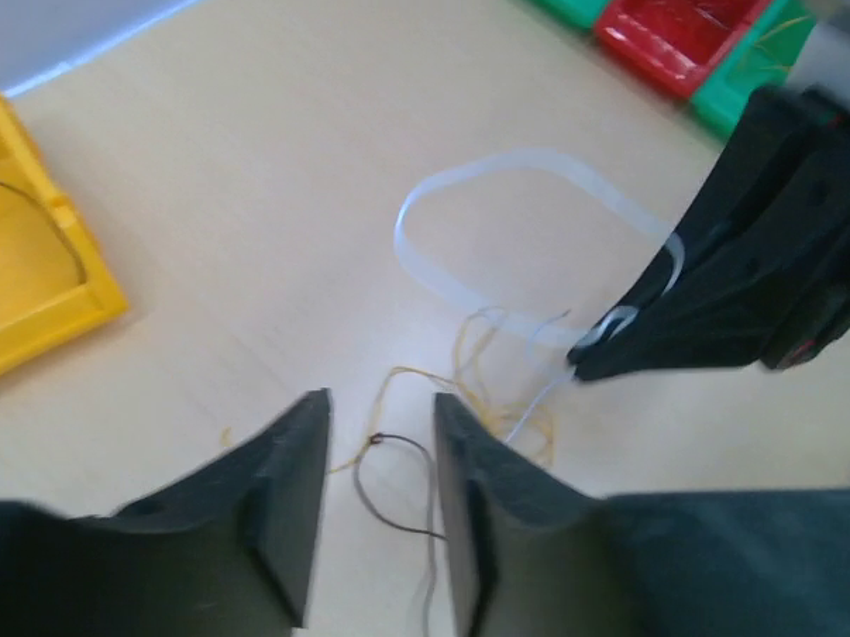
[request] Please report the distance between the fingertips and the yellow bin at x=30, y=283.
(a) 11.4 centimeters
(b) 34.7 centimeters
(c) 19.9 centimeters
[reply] b
